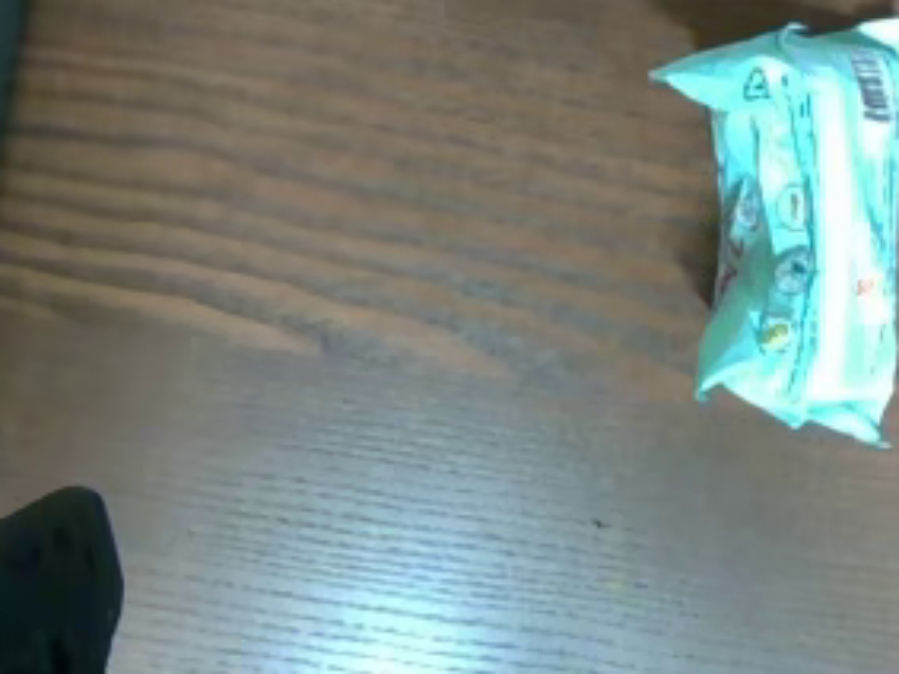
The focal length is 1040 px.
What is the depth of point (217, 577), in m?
0.306
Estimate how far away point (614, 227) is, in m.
0.318
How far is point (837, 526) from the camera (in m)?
0.317
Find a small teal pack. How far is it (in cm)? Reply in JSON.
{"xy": [798, 90], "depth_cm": 28.1}
